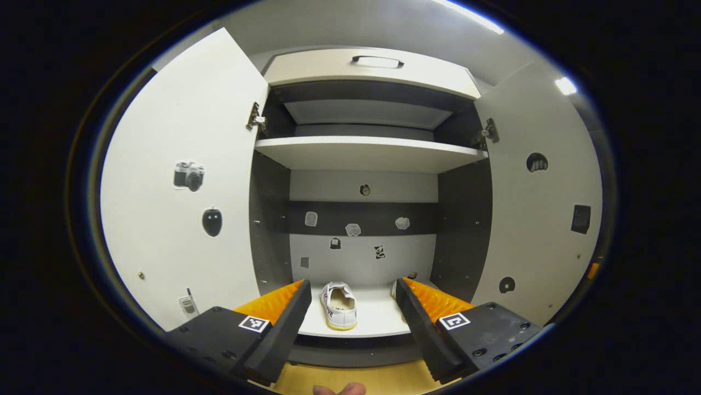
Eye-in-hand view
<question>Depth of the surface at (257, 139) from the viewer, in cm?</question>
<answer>about 29.0 cm</answer>
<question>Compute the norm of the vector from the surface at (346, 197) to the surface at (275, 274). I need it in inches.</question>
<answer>about 13.3 in</answer>
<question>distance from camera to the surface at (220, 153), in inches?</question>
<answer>about 7.2 in</answer>
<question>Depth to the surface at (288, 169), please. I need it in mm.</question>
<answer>about 526 mm</answer>
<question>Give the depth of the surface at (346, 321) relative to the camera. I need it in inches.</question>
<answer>about 11.6 in</answer>
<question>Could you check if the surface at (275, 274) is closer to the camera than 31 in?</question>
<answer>yes</answer>
